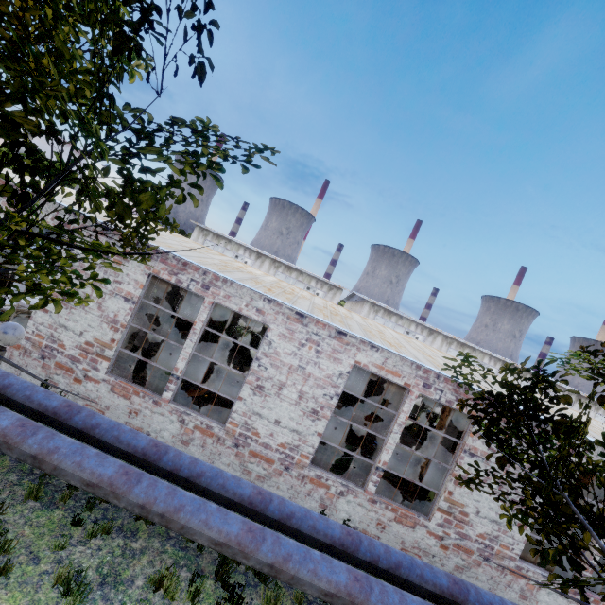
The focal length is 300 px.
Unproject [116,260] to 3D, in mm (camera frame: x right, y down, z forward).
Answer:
(-5224, -1183, 8508)

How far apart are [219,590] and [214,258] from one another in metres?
9.09

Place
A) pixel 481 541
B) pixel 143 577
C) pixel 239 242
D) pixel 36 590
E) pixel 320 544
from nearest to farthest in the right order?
pixel 36 590
pixel 143 577
pixel 320 544
pixel 481 541
pixel 239 242

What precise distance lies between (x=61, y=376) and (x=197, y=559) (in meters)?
6.20

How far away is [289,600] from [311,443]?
3.22 m

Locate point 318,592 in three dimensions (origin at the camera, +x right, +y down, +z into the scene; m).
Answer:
(0.26, 4.83, 5.05)

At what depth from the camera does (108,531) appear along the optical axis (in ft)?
17.9

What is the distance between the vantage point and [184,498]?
5.31 metres

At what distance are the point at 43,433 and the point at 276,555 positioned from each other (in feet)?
15.1

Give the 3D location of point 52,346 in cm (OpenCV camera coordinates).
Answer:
(-706, 124, 854)

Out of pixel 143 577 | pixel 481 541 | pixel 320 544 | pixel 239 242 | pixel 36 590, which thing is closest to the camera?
pixel 36 590

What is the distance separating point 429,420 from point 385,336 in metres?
11.5

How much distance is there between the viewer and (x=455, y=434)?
37.2ft

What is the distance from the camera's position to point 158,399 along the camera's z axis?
8500mm

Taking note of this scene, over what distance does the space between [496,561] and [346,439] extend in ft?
22.5

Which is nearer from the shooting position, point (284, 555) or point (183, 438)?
point (284, 555)

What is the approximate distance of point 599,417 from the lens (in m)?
36.3

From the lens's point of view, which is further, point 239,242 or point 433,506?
point 239,242

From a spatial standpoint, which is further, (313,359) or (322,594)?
(313,359)

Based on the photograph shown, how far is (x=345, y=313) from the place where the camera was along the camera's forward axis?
12.3 metres

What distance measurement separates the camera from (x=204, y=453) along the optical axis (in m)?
8.46

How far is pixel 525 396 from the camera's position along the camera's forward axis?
13.3 feet

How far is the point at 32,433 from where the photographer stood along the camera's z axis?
529cm
